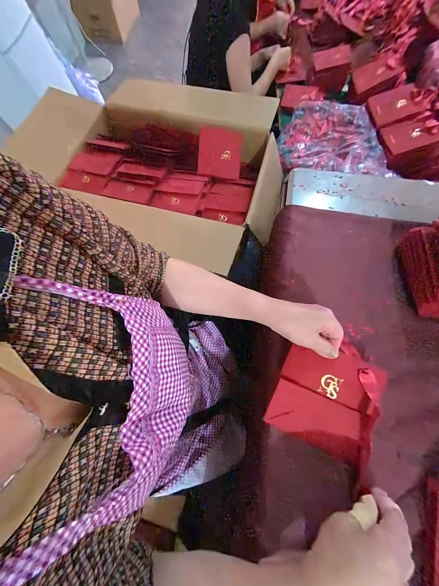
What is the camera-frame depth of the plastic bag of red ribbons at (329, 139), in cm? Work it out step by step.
Edges: (277, 139), (381, 147)
True span parallel to the image plane ≈ 37.2 cm
Span in the image = √((381 - 277)² + (147 - 139)²) = 104 px
Focal length ≈ 220 px
Depth = focal length · true span / span in the image = 220 · 37.2 / 104 = 78.7 cm
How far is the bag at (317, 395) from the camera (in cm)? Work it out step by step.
Edges: (349, 344), (312, 443)
True span parallel to the image plane ≈ 15.5 cm
Span in the image = √((349 - 312)² + (443 - 344)²) = 106 px
Depth = focal length · true span / span in the image = 220 · 15.5 / 106 = 32.2 cm
